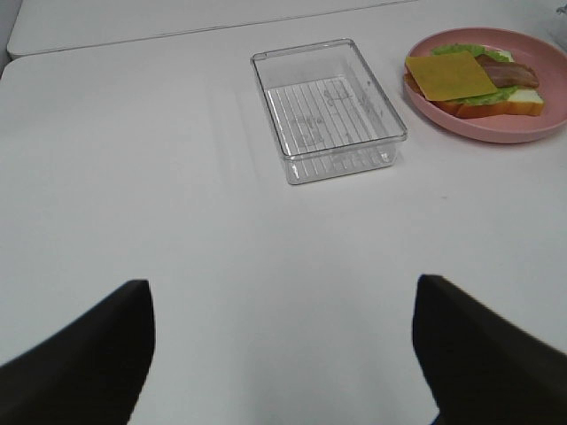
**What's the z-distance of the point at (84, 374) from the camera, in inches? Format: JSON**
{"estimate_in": 3.2}

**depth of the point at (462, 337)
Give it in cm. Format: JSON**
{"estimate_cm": 9.4}

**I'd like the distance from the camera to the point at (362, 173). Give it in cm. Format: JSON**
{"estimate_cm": 48.0}

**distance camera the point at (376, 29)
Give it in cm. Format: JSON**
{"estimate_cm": 66.8}

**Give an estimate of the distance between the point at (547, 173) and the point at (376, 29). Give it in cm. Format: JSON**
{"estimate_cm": 33.1}

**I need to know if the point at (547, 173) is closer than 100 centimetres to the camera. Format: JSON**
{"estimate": true}

